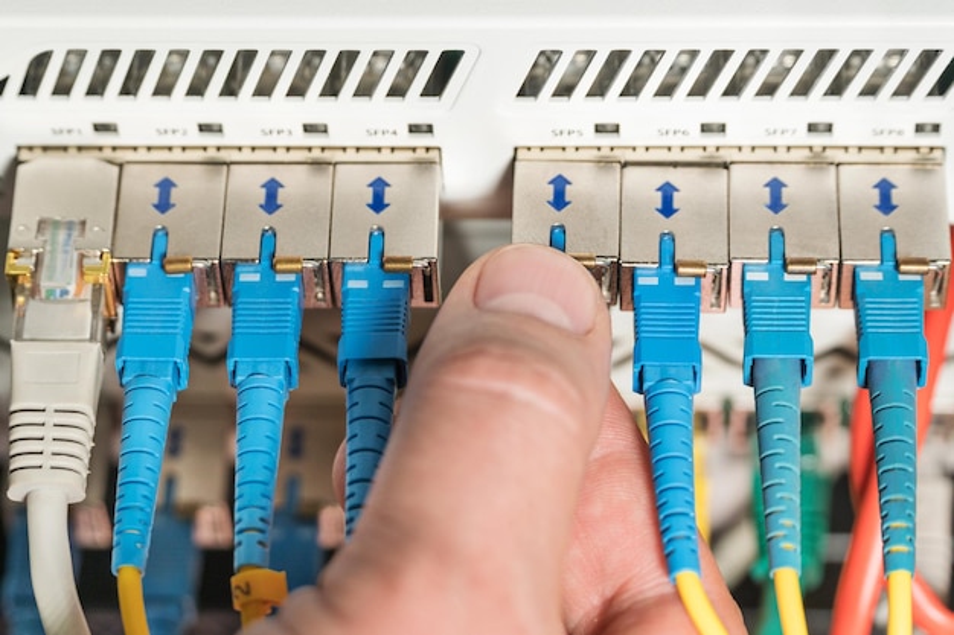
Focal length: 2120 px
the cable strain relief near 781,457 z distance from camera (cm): 27
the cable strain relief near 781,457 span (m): 0.03
